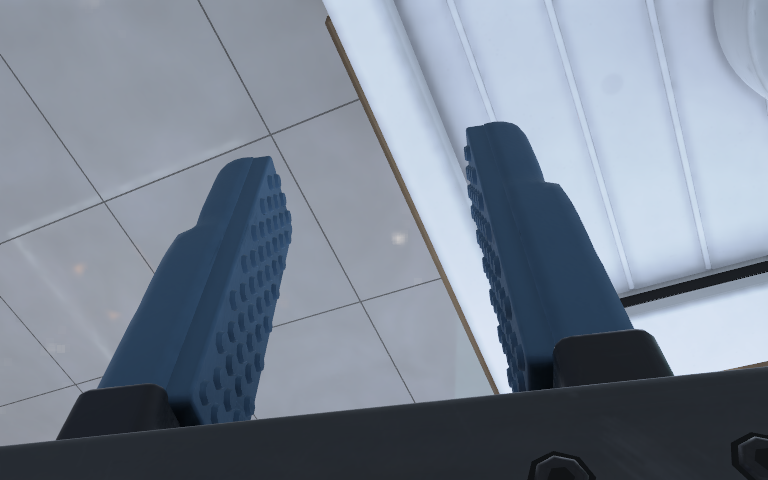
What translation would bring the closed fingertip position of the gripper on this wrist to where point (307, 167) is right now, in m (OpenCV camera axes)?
(-0.215, -0.194, 1.602)

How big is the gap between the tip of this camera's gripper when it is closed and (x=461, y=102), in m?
0.242

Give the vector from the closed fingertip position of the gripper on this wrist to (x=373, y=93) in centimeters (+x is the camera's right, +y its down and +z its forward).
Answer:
(-0.4, -6.6, 20.2)

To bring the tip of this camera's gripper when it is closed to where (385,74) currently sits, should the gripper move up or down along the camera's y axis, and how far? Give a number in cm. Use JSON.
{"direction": "up", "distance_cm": 7.4}

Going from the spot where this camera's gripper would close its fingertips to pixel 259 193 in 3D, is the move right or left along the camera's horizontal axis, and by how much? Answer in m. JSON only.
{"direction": "left", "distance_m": 0.020}

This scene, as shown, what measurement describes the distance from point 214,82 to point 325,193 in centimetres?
42.6

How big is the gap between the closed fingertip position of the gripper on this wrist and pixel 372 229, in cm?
167.8

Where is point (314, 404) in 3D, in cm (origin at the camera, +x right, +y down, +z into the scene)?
(-25.1, 59.5, 219.5)

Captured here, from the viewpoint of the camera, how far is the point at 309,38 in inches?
60.65

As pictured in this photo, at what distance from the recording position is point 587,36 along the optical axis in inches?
12.70

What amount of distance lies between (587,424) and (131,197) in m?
1.968

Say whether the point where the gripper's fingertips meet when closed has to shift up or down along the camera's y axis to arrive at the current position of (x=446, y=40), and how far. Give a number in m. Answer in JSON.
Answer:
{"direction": "up", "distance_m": 0.098}

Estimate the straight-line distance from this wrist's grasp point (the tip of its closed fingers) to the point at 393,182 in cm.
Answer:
160.0

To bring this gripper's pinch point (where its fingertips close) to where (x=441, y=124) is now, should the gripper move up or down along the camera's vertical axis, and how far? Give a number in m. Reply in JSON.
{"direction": "up", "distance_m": 0.055}

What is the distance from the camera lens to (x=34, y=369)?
2285 mm

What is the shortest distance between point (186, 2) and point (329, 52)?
38.0 centimetres

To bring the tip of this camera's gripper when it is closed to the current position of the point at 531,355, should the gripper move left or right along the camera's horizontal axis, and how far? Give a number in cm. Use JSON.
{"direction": "right", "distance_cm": 1.8}

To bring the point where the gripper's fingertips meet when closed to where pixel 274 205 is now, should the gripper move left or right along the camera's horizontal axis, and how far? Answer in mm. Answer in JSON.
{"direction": "left", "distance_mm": 18}

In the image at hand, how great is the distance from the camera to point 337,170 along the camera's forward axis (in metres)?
1.716

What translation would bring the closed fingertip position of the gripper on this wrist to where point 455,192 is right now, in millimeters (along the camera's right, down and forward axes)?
(43, -15, 226)
